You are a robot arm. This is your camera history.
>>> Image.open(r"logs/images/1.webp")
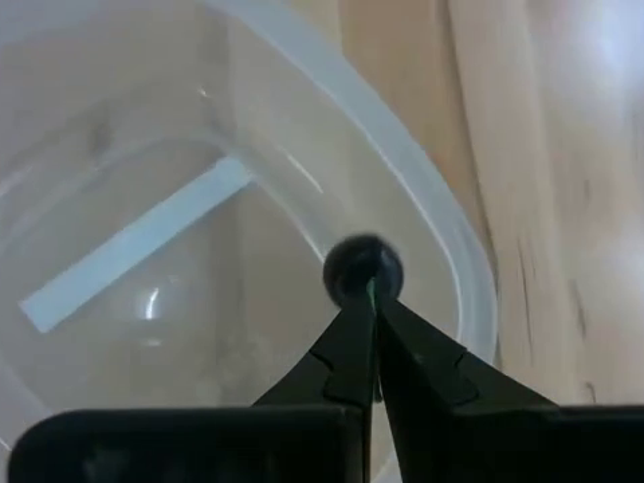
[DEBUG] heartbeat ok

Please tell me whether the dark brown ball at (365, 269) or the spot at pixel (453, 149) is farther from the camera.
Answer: The spot at pixel (453, 149).
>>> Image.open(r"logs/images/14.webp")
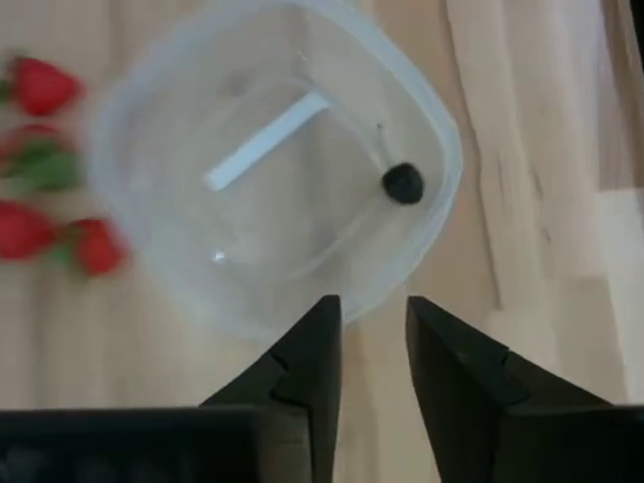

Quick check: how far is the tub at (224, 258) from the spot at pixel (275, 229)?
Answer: 3.4 centimeters.
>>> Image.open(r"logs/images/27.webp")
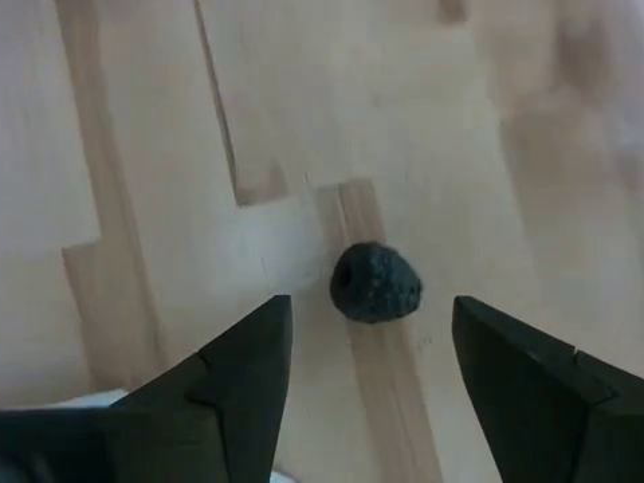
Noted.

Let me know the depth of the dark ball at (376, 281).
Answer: 12.1 centimeters.
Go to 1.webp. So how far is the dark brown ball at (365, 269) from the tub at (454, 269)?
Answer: 6.1 centimeters.
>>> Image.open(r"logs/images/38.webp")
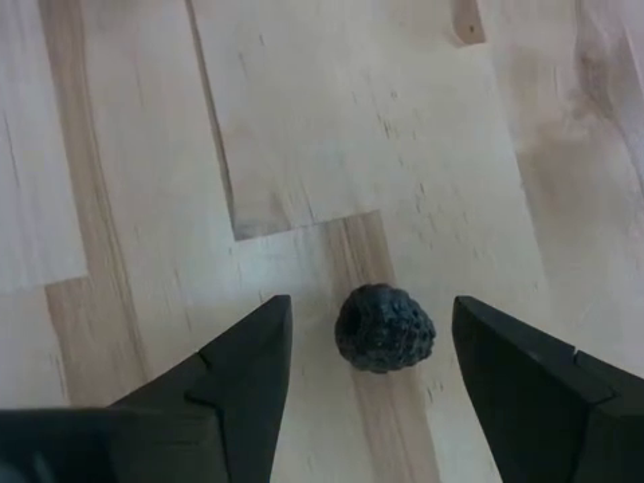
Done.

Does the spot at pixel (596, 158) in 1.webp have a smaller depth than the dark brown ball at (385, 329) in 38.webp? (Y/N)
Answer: N.
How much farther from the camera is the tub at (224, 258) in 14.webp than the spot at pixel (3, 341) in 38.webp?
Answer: 12.9 centimeters.
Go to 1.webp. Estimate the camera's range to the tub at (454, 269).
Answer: 17.1 centimeters.
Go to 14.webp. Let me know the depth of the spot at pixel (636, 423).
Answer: 3.6 centimeters.
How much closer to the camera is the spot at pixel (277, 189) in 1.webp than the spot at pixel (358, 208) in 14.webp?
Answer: 10.2 centimeters.
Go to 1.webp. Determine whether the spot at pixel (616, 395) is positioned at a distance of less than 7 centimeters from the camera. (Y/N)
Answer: N.
